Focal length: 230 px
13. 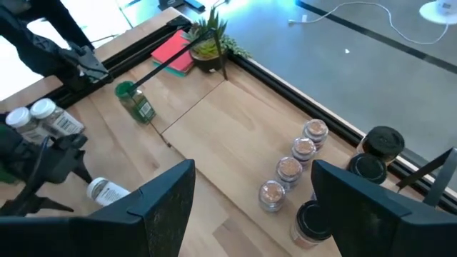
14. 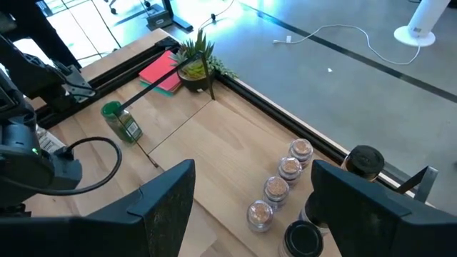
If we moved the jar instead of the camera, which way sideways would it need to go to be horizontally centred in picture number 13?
right

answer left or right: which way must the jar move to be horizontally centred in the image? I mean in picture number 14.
right

